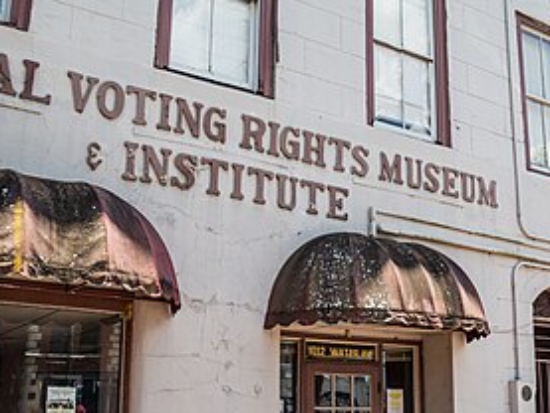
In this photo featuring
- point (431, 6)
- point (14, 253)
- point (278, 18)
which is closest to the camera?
point (14, 253)

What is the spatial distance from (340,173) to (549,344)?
3931 millimetres

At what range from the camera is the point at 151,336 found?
23.9ft

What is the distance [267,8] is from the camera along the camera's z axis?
8.76m

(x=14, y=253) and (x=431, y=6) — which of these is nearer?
(x=14, y=253)

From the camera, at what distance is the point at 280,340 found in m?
8.51

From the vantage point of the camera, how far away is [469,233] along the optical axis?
963cm

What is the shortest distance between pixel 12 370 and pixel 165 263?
4.67 feet

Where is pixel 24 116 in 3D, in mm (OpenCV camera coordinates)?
(-2002, -723, 7081)

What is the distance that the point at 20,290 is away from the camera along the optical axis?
6.87 metres

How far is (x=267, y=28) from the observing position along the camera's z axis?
871 cm

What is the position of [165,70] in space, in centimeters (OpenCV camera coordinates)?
(-98, -124, 790)

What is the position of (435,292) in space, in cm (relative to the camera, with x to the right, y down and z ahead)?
(155, 83, 797)

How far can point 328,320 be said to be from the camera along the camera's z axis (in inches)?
291

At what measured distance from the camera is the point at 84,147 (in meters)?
7.28

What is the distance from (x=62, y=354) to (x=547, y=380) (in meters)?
6.24

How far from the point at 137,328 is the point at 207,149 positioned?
69.9 inches

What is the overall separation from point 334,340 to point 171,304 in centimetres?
264

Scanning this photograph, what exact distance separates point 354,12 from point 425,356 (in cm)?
396

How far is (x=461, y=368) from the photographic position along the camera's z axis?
30.2ft

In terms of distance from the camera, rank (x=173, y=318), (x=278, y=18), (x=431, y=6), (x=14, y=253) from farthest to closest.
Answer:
(x=431, y=6), (x=278, y=18), (x=173, y=318), (x=14, y=253)

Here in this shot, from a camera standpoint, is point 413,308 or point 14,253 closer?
point 14,253
